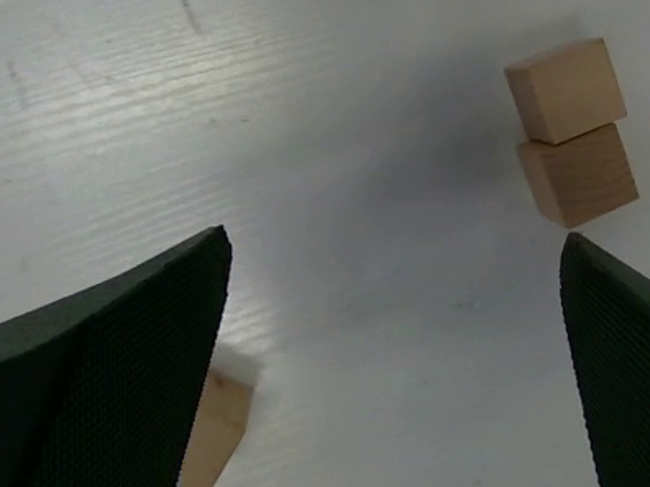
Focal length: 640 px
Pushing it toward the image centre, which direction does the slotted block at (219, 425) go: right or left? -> Right.
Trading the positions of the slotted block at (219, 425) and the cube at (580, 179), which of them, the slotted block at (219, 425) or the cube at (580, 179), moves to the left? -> The cube.
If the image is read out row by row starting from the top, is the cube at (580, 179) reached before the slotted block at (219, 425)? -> Yes.
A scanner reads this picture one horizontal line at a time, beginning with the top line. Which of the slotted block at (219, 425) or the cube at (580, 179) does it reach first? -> The cube.
